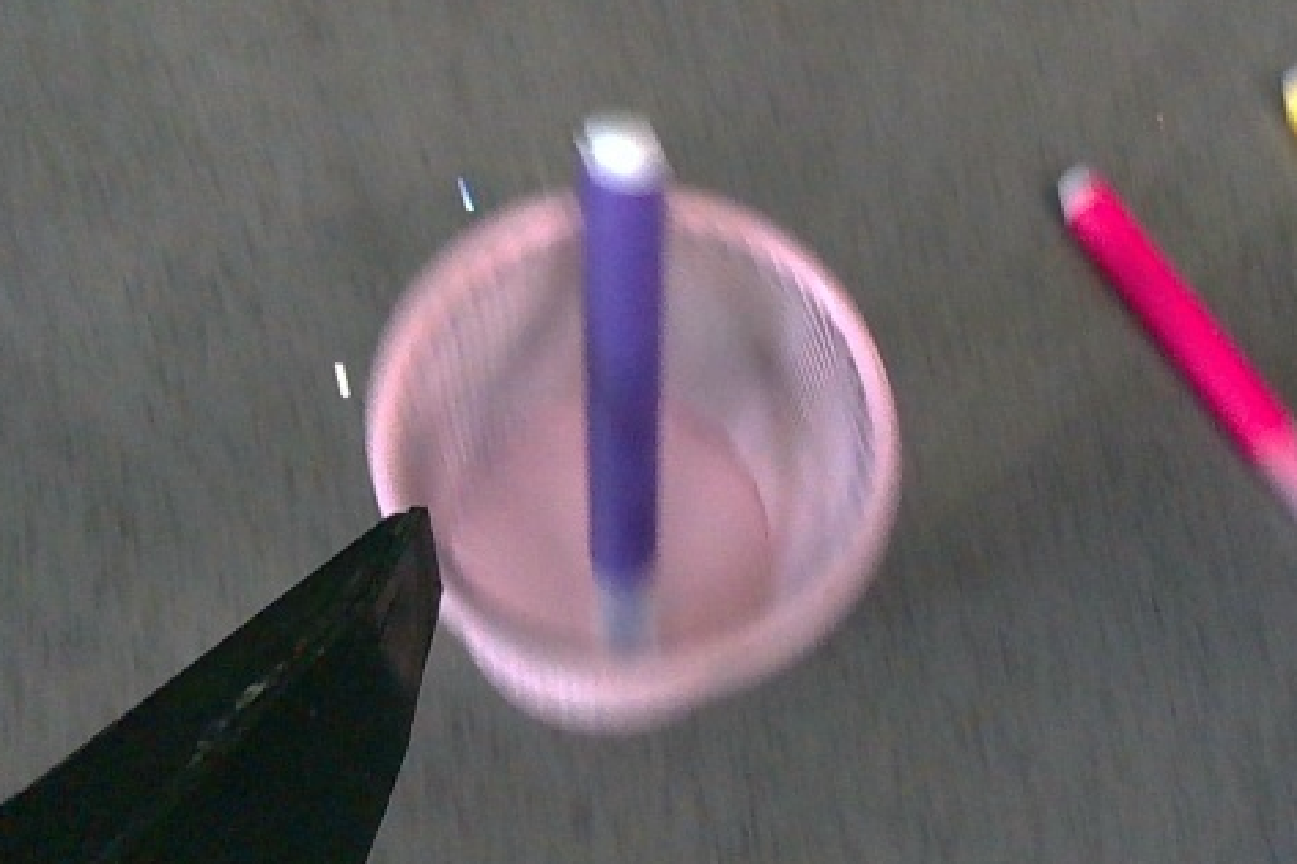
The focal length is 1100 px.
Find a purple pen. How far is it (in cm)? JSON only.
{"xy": [621, 149], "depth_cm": 18.7}
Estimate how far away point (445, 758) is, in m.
0.246
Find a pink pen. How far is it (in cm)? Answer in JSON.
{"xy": [1224, 379], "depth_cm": 32.6}
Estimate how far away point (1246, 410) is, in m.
0.324
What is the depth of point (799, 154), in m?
0.345
